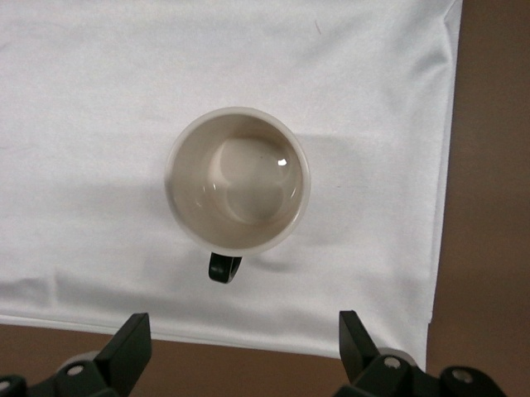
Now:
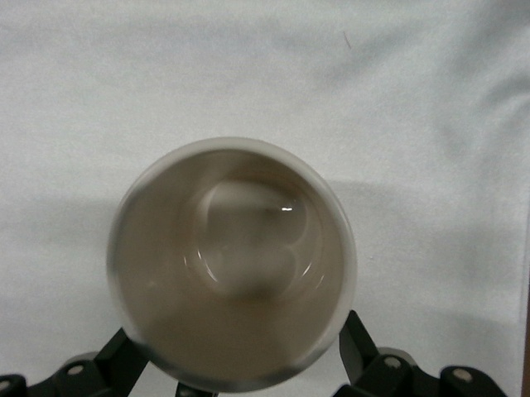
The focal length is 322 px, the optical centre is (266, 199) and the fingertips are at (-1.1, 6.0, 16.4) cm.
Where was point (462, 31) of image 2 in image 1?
[399, 19]
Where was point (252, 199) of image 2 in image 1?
[251, 151]
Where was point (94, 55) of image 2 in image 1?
[131, 45]
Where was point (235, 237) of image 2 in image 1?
[240, 177]
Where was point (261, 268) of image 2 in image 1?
[259, 197]
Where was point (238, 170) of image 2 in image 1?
[240, 130]
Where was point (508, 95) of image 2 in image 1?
[429, 66]
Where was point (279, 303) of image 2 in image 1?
[273, 220]
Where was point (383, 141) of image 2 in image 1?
[344, 102]
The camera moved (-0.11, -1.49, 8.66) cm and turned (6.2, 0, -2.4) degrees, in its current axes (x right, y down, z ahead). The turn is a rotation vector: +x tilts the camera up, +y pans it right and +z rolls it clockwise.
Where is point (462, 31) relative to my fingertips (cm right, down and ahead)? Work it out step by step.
Match in image 1: (399, 19)
Lens distortion: small
Corrected for the turn = (399, 19) rotated by (-6.2, 0, 2.4) degrees = (399, 68)
Disparity in x = 399 - 462 = -63 px
Pixels from centre = 399 - 266 = 133 px
Depth = (focal length × move right - pixels from centre × move ahead) / disparity = (322 × (-0.11) - 133 × 8.66) / (-63) = (-35.42 - 1151.78) / (-63) = -1187.2 / (-63) = 18.8 cm
Right of the camera ≈ 11.6 cm
Down from the camera ≈ -9.9 cm
From the fingertips = (right, down, depth) - fingertips = (11.6, -9.9, 18.8) - (-1.1, 6.0, 16.4) = (12.7, -15.9, 2.4) cm
Would the fingertips close on that exact spot? no
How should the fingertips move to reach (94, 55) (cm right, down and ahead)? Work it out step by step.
Match in image 1: (131, 45)
Lens distortion: small
Corrected for the turn = (131, 45) rotated by (-6.2, 0, 2.4) degrees = (143, 81)
Disparity in x = 143 - 94 = 49 px
Pixels from centre = 143 - 266 = -123 px
Depth = (focal length × move right - pixels from centre × move ahead) / disparity = (322 × (-0.11) - (-123) × 8.66) / 49 = (-35.42 - (-1065.18)) / 49 = 1029.76 / 49 = 21.0 cm
Right of the camera ≈ -11.4 cm
Down from the camera ≈ -9.6 cm
From the fingertips = (right, down, depth) - fingertips = (-11.4, -9.6, 21.0) - (-1.1, 6.0, 16.4) = (-10.3, -15.6, 4.6) cm
Would the fingertips close on that exact spot? no
